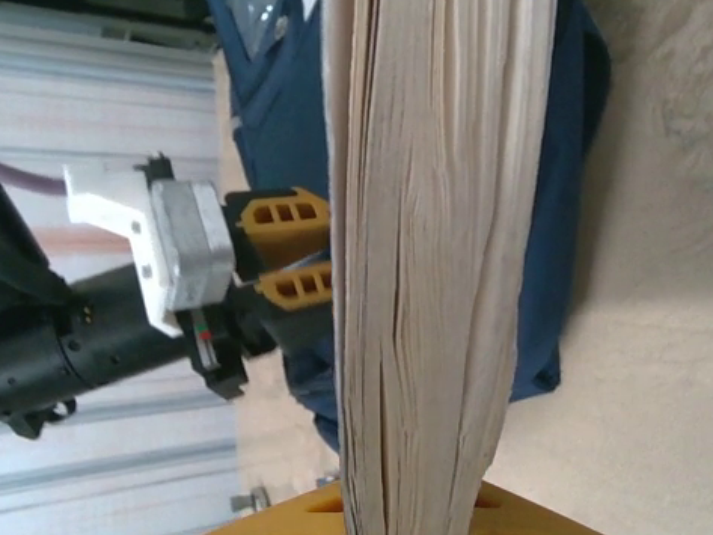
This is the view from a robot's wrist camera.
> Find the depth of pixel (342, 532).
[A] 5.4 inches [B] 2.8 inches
B
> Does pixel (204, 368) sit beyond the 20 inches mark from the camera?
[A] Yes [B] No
B
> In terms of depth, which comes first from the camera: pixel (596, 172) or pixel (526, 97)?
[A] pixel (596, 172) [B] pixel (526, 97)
B
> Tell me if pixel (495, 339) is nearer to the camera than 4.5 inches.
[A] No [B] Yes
B
